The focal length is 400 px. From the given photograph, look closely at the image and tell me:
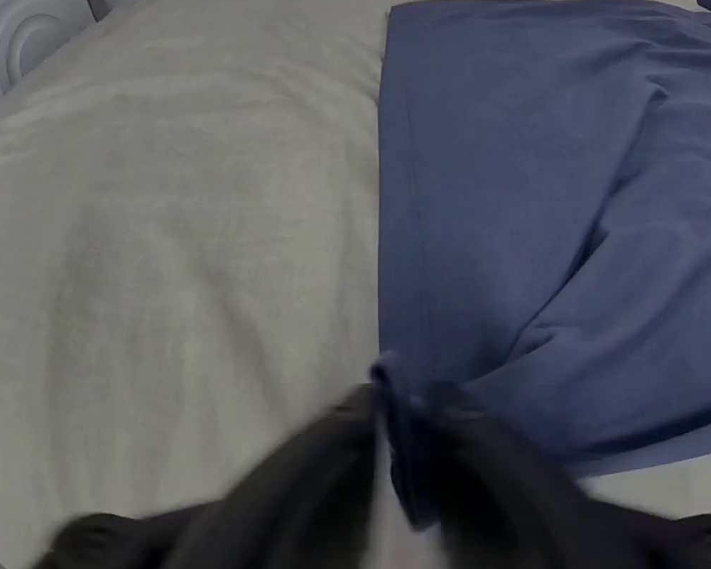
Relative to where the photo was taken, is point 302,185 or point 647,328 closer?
point 647,328

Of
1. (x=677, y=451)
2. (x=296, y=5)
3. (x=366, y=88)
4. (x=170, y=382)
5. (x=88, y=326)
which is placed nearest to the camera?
(x=677, y=451)

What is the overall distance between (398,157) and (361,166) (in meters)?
0.023

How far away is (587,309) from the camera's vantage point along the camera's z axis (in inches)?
5.84

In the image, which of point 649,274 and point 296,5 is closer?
point 649,274

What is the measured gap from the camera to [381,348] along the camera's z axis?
16.6cm

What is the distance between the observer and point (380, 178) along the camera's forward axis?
221 millimetres

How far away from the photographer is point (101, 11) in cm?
99.6

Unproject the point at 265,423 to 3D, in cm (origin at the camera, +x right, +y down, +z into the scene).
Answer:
(-3.8, 5.8, 16.3)

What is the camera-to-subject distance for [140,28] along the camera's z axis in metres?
0.554

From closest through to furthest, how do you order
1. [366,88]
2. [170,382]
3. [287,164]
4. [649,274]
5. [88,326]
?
1. [649,274]
2. [170,382]
3. [88,326]
4. [287,164]
5. [366,88]

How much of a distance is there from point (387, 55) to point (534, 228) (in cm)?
21.8

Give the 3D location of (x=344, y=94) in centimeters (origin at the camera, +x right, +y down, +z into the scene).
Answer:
(-1.0, -14.0, 27.9)

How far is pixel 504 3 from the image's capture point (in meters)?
0.332

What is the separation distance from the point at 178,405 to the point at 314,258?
0.098m

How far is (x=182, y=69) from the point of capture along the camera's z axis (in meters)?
0.368

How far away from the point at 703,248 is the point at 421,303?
0.139 m

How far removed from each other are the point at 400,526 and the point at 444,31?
0.371 m

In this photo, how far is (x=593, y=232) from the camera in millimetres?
171

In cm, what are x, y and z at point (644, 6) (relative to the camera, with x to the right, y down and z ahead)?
(31.6, -29.2, 28.9)

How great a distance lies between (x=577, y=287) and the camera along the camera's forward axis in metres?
0.154

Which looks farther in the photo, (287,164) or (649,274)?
(287,164)

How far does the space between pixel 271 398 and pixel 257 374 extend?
0.013 m
